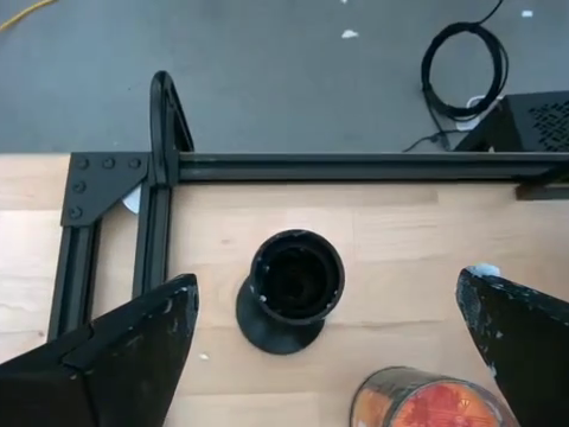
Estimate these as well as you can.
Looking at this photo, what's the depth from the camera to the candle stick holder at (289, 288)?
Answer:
Around 15.7 cm.
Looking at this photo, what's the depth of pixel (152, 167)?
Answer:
Around 29.2 cm.
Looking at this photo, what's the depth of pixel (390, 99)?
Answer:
Around 133.5 cm.
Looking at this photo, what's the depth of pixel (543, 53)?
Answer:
Around 142.2 cm.
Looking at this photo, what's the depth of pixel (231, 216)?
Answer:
Around 31.0 cm.
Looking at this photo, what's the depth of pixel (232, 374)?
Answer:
Around 27.4 cm.
